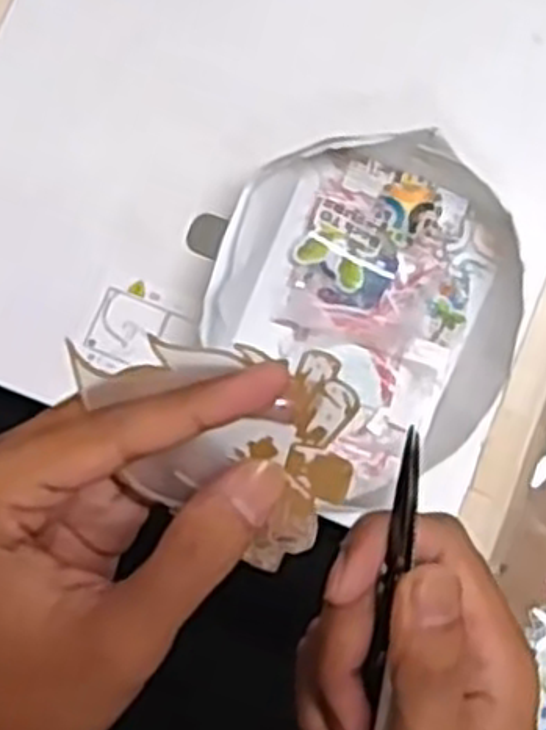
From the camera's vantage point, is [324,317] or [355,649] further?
[324,317]

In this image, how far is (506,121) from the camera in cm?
59.2

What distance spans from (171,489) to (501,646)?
4.36 inches

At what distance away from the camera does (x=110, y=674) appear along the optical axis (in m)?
0.288

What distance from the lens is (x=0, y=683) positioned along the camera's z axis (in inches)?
11.52

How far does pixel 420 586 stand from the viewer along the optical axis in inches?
11.89

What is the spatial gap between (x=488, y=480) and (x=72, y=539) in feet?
0.987

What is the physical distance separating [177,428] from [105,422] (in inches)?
0.77

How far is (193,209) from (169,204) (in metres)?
0.014

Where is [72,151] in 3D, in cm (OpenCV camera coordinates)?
(-11.4, -12.3, 59.4)

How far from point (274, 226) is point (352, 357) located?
0.275 feet

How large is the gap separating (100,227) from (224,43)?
5.13 inches

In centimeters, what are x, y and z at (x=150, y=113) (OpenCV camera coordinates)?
(-7.0, -14.5, 59.5)

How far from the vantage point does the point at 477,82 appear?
1.952 ft

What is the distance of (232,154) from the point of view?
59.0 centimetres

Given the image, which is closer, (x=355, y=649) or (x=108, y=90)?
(x=355, y=649)

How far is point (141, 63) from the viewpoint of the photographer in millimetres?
598

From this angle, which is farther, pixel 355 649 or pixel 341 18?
pixel 341 18

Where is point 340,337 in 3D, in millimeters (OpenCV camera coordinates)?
(37, -16, 568)

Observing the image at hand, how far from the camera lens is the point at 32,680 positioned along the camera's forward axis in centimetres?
29.1

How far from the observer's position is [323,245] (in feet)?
1.852
